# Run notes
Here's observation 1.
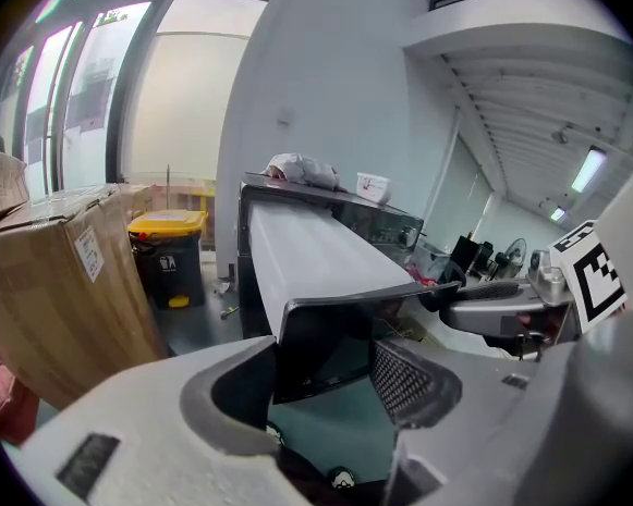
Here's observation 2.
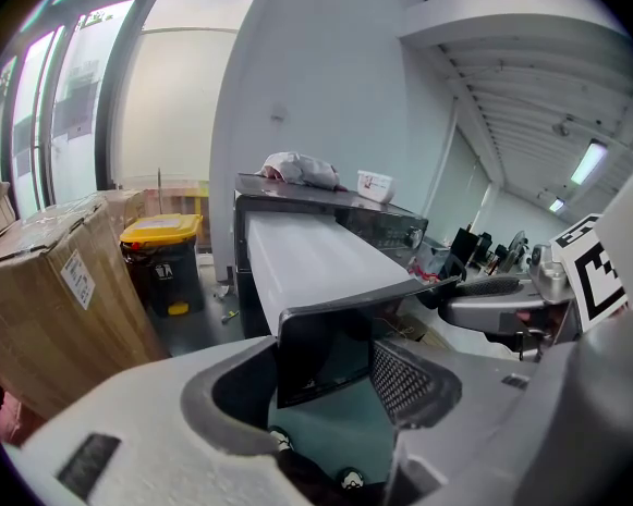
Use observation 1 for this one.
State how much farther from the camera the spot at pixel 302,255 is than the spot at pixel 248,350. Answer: around 75 millimetres
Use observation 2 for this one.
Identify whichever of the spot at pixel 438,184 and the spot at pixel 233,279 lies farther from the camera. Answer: the spot at pixel 438,184
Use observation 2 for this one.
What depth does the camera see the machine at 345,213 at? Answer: around 314 millimetres
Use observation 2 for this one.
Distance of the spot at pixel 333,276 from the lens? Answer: around 149 millimetres
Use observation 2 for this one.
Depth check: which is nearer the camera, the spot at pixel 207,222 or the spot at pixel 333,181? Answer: the spot at pixel 333,181
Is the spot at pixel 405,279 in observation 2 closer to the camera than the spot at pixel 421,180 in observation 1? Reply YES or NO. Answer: YES
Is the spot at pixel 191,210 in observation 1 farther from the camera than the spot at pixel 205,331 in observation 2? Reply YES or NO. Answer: YES
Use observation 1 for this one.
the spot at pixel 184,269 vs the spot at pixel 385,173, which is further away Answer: the spot at pixel 385,173
